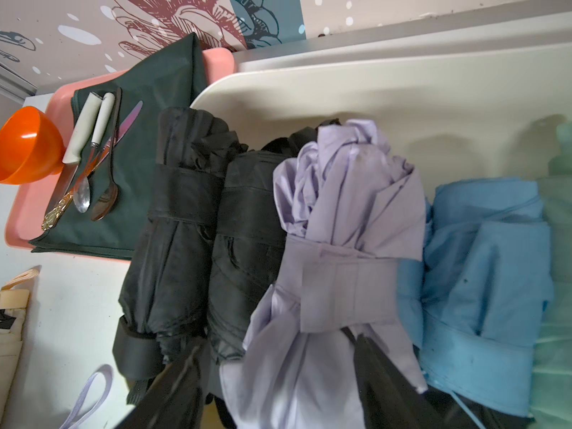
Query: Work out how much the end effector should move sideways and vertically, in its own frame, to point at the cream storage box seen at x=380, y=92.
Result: 77 millimeters to the right, then 82 millimeters up.
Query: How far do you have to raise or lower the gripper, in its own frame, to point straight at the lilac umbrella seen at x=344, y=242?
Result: 24 millimeters up.
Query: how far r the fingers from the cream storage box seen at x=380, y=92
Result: 184 millimeters.
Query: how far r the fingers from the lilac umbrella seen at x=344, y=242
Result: 53 millimeters.
